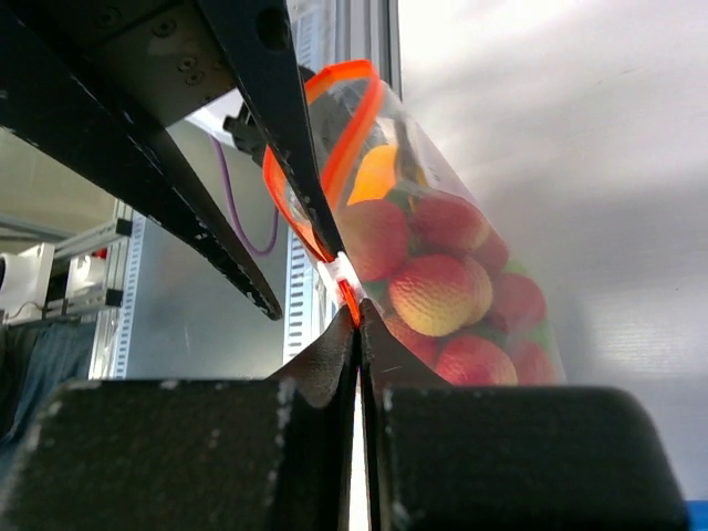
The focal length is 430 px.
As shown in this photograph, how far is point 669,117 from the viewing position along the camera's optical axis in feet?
1.021

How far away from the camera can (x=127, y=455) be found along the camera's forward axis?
0.104 feet

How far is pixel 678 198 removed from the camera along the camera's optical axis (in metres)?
0.298

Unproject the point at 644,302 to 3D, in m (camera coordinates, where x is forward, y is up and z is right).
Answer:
(0.298, -0.024, 0.198)

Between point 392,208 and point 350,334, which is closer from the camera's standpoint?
point 350,334

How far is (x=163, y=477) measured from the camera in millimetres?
31

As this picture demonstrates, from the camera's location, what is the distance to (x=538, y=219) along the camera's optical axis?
13.86 inches

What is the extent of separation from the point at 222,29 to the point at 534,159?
1.053 feet

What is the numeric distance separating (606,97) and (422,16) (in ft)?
0.751

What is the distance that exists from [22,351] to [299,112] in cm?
102.4

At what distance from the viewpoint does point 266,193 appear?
55.3cm

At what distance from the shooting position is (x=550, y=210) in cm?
34.8

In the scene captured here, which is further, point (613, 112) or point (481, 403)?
point (613, 112)

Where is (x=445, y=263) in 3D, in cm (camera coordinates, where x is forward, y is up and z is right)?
(22.1, 0.2, 4.4)

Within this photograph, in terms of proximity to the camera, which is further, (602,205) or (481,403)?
(602,205)

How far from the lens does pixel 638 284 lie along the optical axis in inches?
11.88

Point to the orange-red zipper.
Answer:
(367, 110)

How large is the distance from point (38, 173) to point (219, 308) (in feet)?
4.494
